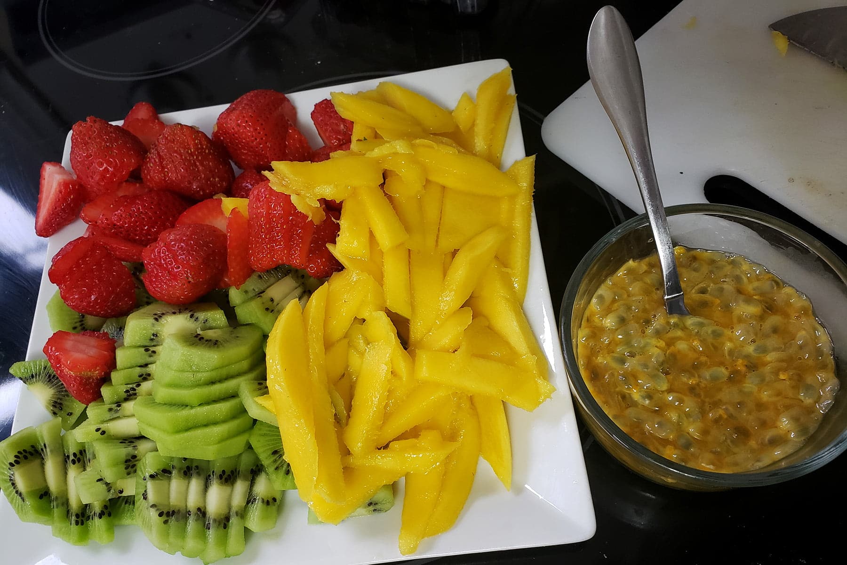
camera range to the yellow mango slice at (293,395):
30.6 centimeters
camera range to the halved strawberry at (276,230):
34.6 centimeters
camera range to the strawberry at (141,215):
38.3 centimeters
